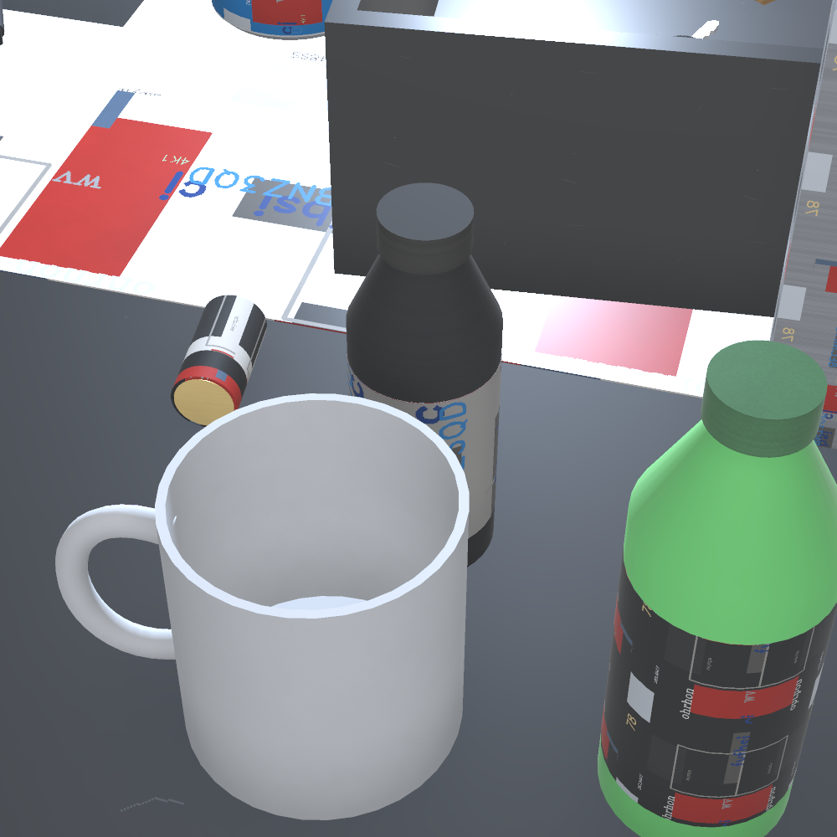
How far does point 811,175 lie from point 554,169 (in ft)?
0.43

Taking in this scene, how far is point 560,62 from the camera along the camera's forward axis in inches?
25.40

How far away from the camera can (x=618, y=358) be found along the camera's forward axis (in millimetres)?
691

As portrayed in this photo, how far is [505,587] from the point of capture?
603mm

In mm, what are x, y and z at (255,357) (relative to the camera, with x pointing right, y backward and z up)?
(-64, -674, 24)

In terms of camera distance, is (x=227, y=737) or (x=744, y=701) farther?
(x=227, y=737)

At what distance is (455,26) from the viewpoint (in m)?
0.65

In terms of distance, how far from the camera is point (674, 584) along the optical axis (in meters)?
0.45

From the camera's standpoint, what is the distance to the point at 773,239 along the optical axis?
26.94 inches

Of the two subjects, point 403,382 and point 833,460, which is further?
point 833,460

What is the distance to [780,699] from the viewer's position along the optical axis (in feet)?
1.56

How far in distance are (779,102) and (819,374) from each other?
0.24m

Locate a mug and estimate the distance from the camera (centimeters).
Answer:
(303, 544), 57.5 centimeters

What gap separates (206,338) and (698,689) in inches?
10.57

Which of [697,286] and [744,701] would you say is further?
[697,286]

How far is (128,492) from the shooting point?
0.64 meters

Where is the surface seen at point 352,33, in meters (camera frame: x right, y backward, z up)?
(-0.025, -0.651, 0.146)

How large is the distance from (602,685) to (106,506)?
175 mm
